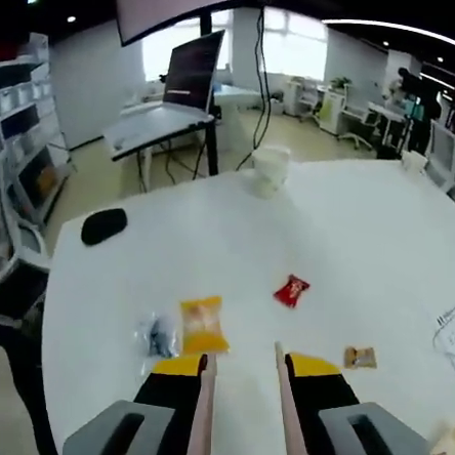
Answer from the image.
Prompt: Would the yellow snack packet at (200, 315) have to move leftward in the image to sit directly above or below the white cup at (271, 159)?
Response: no

Prompt: Approaching the yellow snack packet at (200, 315) to sweep it over to the red snack packet at (289, 292): come at it from the right or left, in camera terms?
Response: left

Prompt: Using a depth slice that isolates whichever of the yellow snack packet at (200, 315) and the white cup is nearer, would the slice contain the white cup?
Response: no

Prompt: If the camera faces along -z, as in OpenGL, which would have the larger z coordinate, the white cup or the yellow snack packet at (200, 315)?
Response: the yellow snack packet

